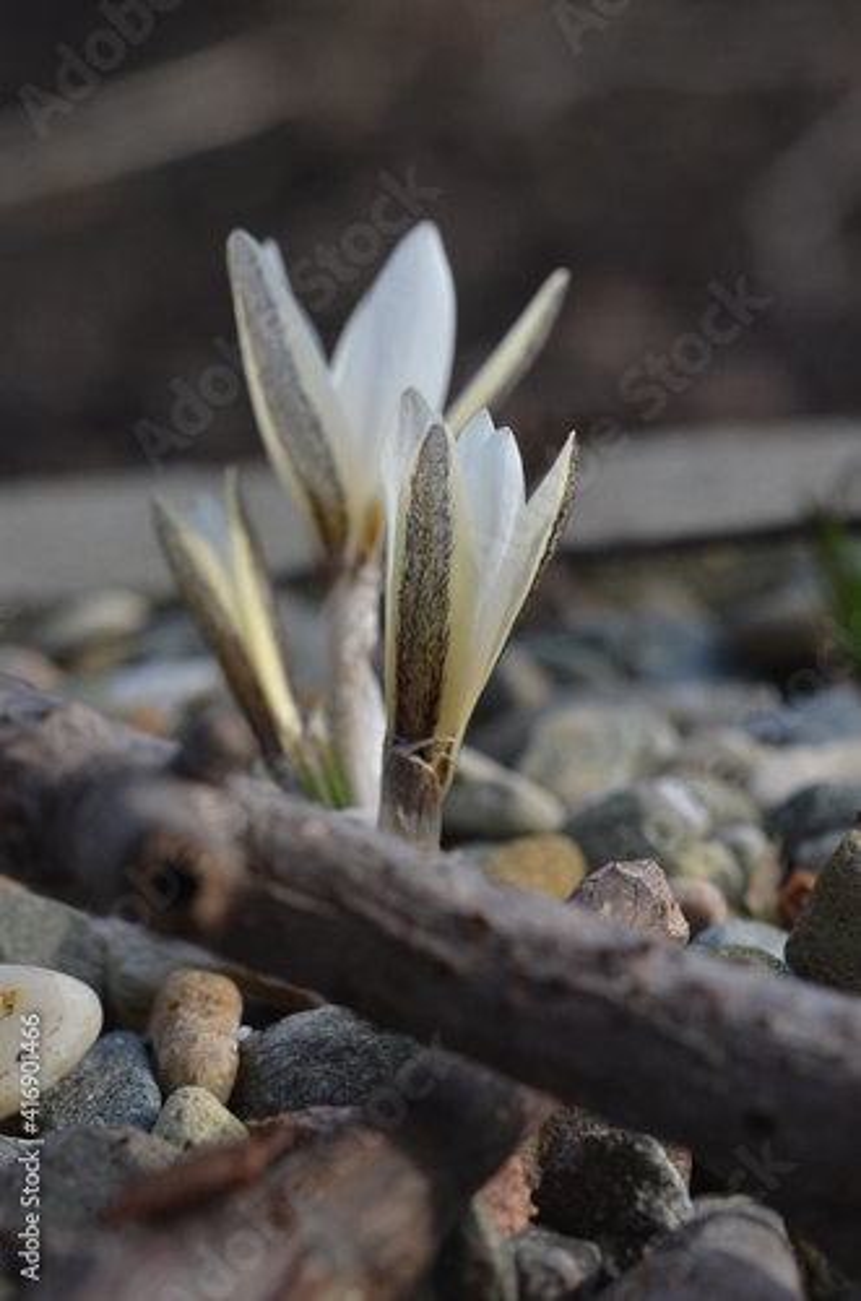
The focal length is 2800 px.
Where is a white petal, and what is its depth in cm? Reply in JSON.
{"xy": [292, 394], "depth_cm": 30.1}
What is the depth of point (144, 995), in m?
0.28
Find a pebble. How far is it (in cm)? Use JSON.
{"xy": [316, 1062], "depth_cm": 25.6}
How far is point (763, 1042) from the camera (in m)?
0.21
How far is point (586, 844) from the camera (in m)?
0.32
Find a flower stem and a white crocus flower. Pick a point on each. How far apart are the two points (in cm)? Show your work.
Flower stem: at (357, 680), depth ≈ 30.6 cm
White crocus flower: at (357, 430), depth ≈ 30.5 cm
Difference across the image ≈ 2.7 cm
Depth difference = 30.6 - 30.5 = 0.1 cm
Total distance = sqrt(difference across the image^2 + depth difference^2) = sqrt(2.7^2 + 0.1^2) = 2.7 cm
